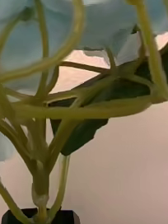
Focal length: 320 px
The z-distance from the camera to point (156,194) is 12.9 inches.
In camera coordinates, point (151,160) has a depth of 12.7 inches.
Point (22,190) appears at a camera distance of 12.0 inches.
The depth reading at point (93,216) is 12.5 inches.
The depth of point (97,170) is 12.4 inches.
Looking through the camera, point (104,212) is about 12.6 inches away.
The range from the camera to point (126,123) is 12.4 inches.
